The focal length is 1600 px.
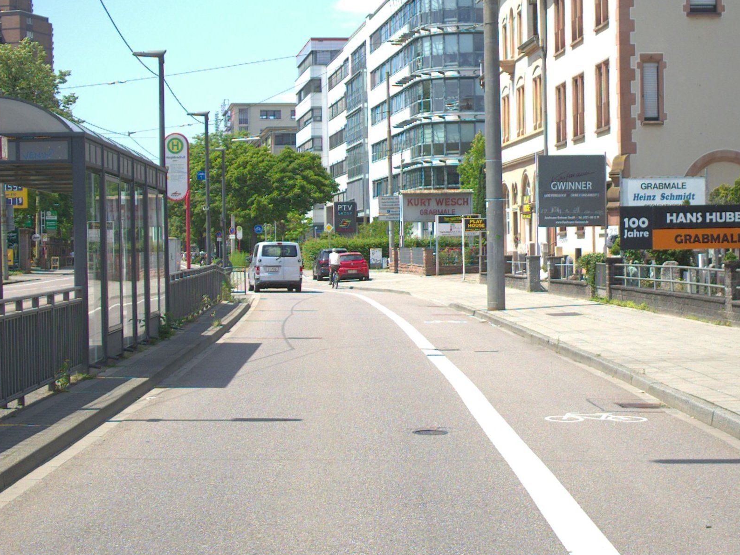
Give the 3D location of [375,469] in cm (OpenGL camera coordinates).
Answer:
(4, -129, -1077)

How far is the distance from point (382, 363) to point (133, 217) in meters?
3.67

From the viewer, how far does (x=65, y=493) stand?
969 cm

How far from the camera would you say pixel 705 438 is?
41.3ft

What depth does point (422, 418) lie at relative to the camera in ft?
46.1

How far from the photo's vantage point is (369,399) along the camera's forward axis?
15.7 meters

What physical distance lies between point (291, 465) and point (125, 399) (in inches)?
152

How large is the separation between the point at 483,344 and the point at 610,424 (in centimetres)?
1114

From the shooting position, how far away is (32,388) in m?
13.8

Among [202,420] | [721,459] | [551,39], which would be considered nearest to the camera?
[721,459]

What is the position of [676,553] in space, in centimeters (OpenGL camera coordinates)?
(152, -136, -793)

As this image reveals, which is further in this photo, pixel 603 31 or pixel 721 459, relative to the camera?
pixel 603 31

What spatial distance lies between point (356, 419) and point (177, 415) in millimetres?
1618

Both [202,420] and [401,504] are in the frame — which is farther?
[202,420]

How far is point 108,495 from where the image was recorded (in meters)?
9.70

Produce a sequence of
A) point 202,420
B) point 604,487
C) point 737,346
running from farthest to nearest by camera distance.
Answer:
point 737,346 → point 202,420 → point 604,487

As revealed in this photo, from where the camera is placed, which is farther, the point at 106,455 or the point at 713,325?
the point at 713,325

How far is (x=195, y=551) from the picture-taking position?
315 inches

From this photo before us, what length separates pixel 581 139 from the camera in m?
57.5

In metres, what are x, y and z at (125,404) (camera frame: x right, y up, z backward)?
(-2.21, -1.14, -14.49)

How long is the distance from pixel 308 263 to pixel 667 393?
135ft

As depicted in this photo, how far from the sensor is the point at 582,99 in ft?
189

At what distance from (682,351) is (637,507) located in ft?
38.1
